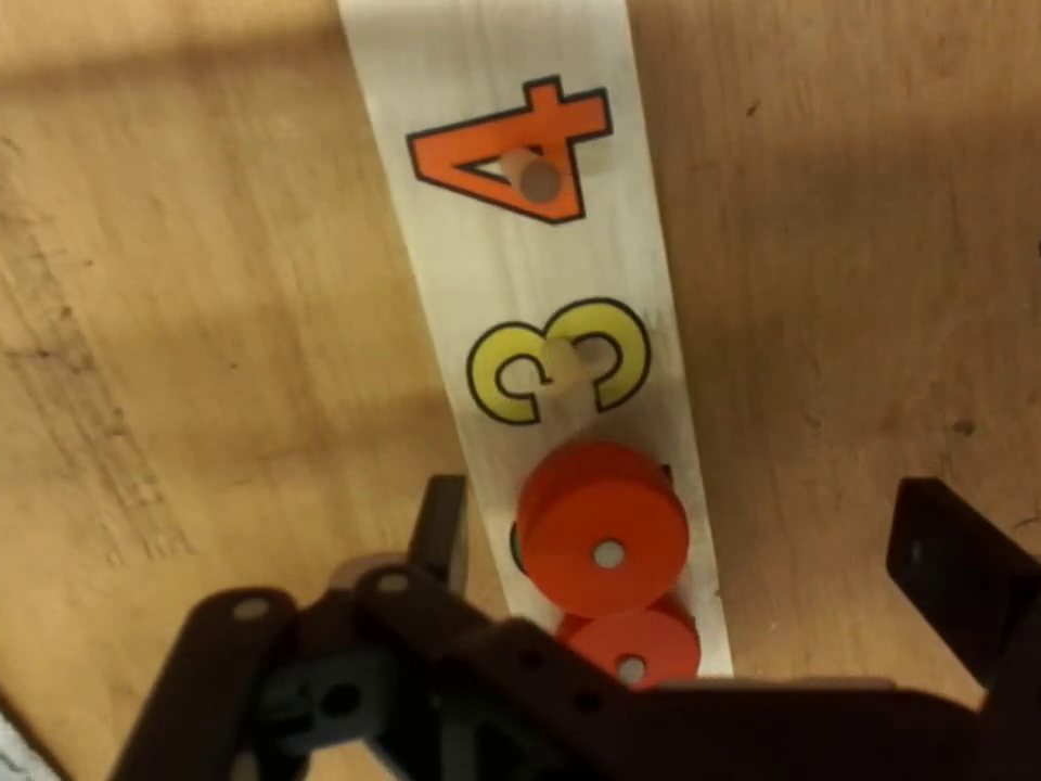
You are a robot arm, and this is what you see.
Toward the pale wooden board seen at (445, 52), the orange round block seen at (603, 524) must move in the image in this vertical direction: up.
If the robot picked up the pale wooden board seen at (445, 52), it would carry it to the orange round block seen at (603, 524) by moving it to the right in the frame.
